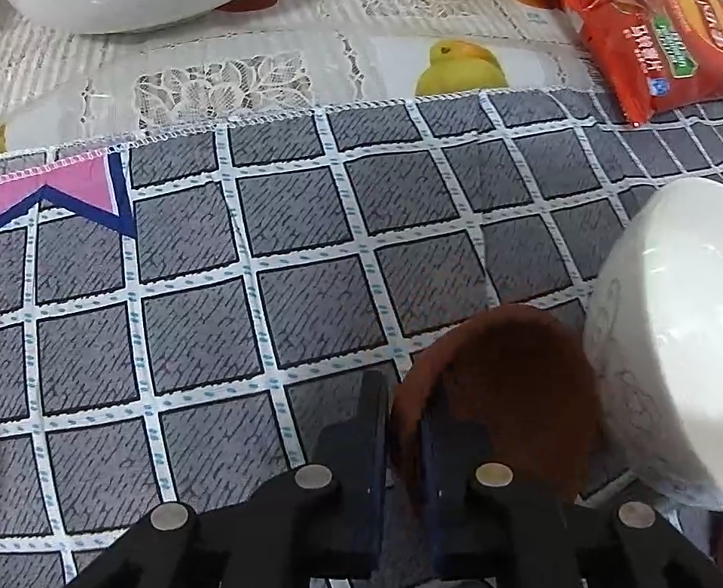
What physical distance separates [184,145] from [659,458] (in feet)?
0.64

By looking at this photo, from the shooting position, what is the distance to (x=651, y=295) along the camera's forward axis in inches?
4.22

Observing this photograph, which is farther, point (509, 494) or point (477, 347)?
point (477, 347)

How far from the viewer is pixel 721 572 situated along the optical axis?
0.05 meters

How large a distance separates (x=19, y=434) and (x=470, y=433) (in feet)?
0.46

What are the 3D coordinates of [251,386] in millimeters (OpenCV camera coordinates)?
(-35, 29, 141)

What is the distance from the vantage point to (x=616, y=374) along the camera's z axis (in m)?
0.12

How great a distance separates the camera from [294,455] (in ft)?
0.44

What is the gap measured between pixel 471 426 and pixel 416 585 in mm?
65

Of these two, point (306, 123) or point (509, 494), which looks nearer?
point (509, 494)

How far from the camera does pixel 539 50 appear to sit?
0.23 metres

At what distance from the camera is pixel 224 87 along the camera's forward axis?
18.1 centimetres

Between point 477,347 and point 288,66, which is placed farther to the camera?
point 288,66

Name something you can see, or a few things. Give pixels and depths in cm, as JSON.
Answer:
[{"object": "small brown bowl", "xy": [512, 401], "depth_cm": 13.3}, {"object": "grey checked cloth", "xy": [271, 288], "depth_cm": 15.3}, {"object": "large white bowl", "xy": [715, 348], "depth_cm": 15.2}]

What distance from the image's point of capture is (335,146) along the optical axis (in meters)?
0.18

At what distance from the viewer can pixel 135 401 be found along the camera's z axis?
0.435 ft

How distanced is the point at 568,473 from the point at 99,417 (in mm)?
149

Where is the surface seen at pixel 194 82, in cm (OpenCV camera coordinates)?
(-7.5, -9.1, 18.0)
